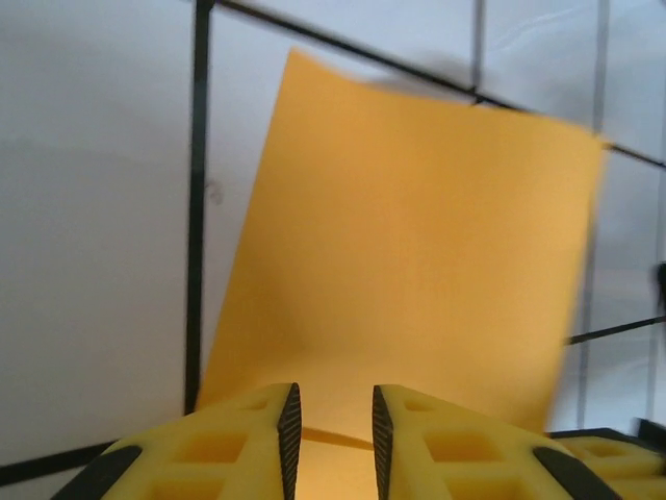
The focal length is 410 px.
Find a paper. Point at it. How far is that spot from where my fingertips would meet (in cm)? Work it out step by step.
Where the fingertips would meet: pixel (337, 402), depth ~ 9.4 cm
Paper: pixel (410, 252), depth ~ 13.3 cm
Ahead = object depth - fingertip depth = 13.3 - 9.4 = 3.9 cm
Right of the fingertips ~ 2.4 cm
Down from the fingertips ~ -3.4 cm
Distance = sqrt(ahead**2 + right**2 + down**2) = sqrt(3.9**2 + 2.4**2 + (-3.4)**2) = 5.7 cm
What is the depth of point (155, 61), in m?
0.09
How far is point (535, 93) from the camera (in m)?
0.17
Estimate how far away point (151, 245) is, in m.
0.09
